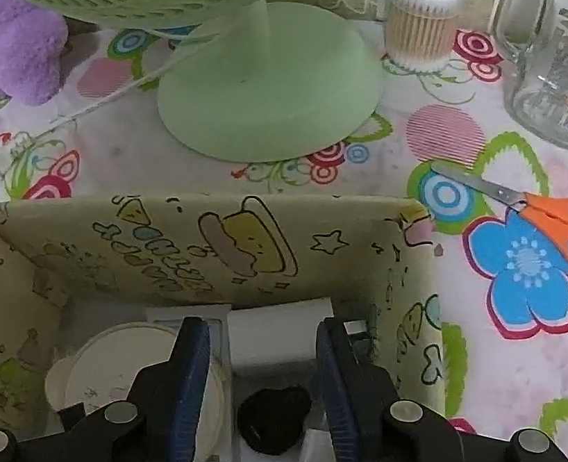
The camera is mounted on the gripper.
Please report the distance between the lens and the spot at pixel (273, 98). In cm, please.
28.2 cm
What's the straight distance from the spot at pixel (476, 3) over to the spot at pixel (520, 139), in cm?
14.8 cm
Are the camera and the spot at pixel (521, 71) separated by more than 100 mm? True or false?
true
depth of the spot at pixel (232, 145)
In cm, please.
28.0 cm
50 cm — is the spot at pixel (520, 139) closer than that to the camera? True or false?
true
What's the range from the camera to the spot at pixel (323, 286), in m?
0.184 m
